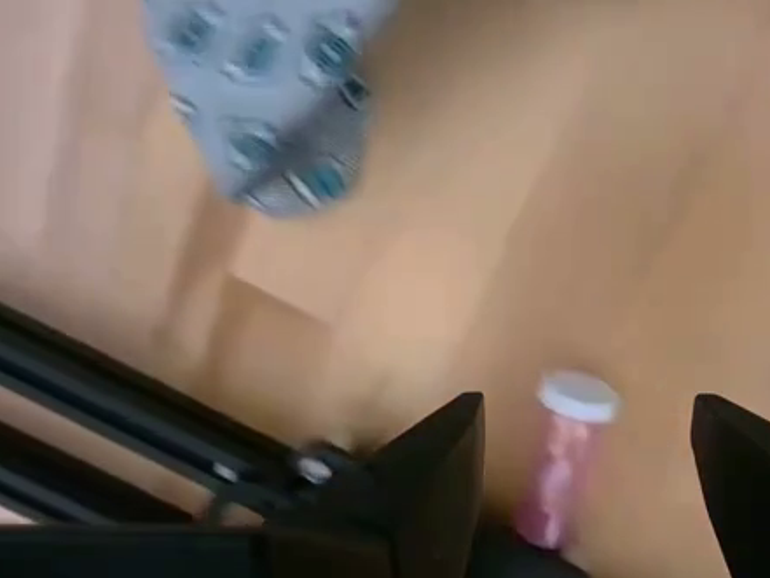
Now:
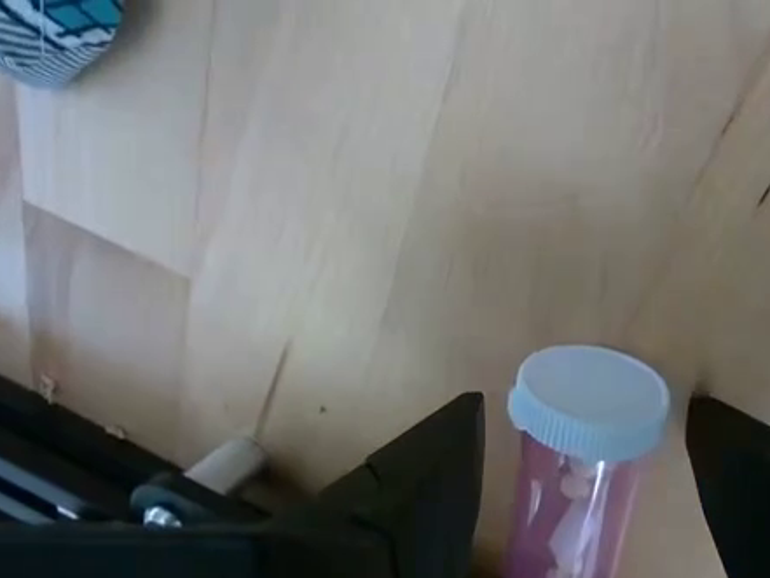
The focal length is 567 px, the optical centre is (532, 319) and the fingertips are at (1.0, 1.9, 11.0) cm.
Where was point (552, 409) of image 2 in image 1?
[565, 396]
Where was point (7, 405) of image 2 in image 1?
[188, 412]
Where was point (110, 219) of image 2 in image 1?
[293, 288]
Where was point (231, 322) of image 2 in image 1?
[355, 356]
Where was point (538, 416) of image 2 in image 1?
[557, 399]
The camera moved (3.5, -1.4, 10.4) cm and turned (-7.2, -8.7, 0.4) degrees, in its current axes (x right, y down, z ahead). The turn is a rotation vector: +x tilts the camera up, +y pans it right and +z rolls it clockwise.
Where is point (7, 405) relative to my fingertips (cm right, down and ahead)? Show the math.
Same point in image 1: (188, 412)
Lens distortion: small
Without the rotation = (188, 412) rotated by (7.2, 8.7, -0.4) degrees = (300, 338)
Disparity in x = 300 - 7 = 293 px
Pixels from centre = 300 - 532 = -232 px
Depth = (focal length · move right - pixels from centre · move ahead) / disparity = (567 · 3.5 - (-232) · 10.4) / 293 = (1984.5 - (-2412.8)) / 293 = 4397.3 / 293 = 15.0 cm
Right of the camera ≈ -14.1 cm
Down from the camera ≈ 2.3 cm
From the fingertips = (right, down, depth) - fingertips = (-14.1, 2.3, 15.0) - (1.0, 1.9, 11.0) = (-15.1, 0.4, 4.0) cm
Between the fingers? no
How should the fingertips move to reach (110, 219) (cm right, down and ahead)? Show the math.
Same point in image 1: (293, 288)
Lens distortion: small
Without the rotation = (293, 288) rotated by (7.2, 8.7, -0.4) degrees = (386, 220)
Disparity in x = 386 - 110 = 276 px
Pixels from centre = 386 - 532 = -146 px
Depth = (focal length · move right - pixels from centre · move ahead) / disparity = (567 · 3.5 - (-146) · 10.4) / 276 = (1984.5 - (-1518.4)) / 276 = 3502.9 / 276 = 12.7 cm
Right of the camera ≈ -9.6 cm
Down from the camera ≈ -2.3 cm
From the fingertips = (right, down, depth) - fingertips = (-9.6, -2.3, 12.7) - (1.0, 1.9, 11.0) = (-10.6, -4.2, 1.7) cm
Between the fingers? no
